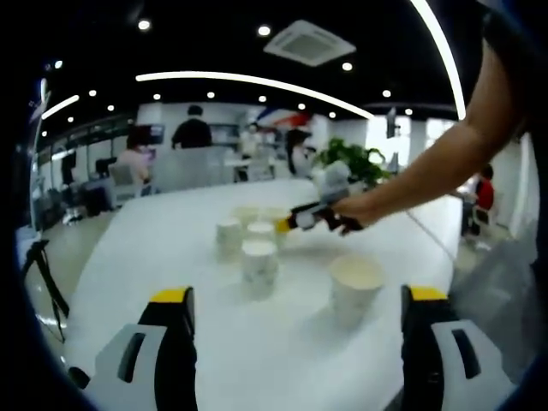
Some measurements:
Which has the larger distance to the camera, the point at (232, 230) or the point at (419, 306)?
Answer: The point at (232, 230)
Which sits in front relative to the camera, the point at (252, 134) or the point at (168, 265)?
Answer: The point at (168, 265)
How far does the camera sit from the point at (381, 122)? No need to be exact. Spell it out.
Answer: Sixteen feet
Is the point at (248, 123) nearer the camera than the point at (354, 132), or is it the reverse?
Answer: The point at (248, 123)
